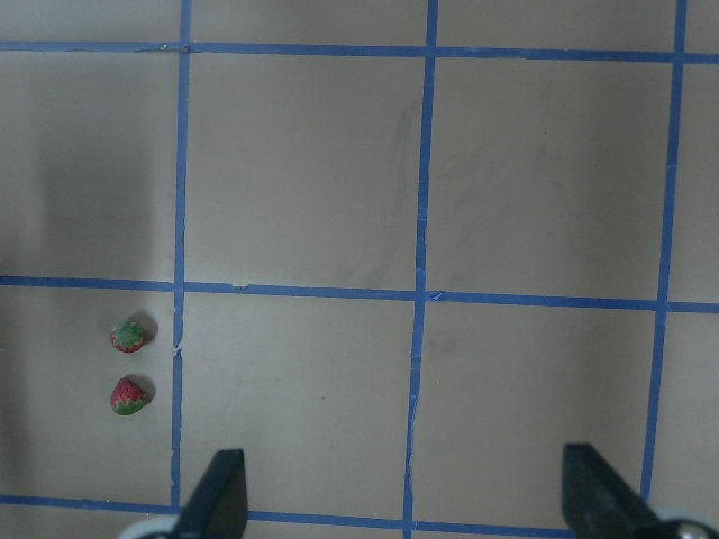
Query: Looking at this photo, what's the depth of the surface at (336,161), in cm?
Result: 51.7
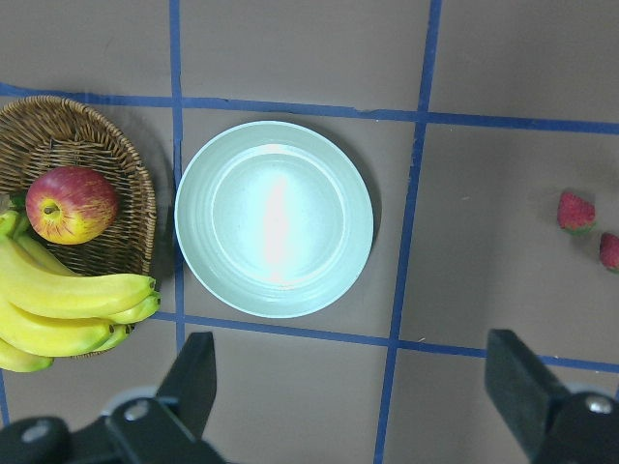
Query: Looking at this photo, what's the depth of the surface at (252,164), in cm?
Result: 44.3
